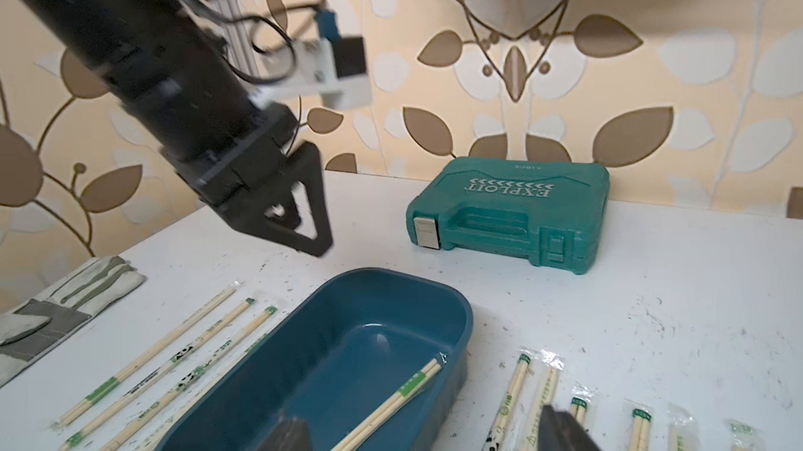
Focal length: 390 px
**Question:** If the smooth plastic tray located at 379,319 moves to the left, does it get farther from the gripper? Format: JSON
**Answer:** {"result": true}

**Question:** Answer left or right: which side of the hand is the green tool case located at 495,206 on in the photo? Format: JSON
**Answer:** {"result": "right"}

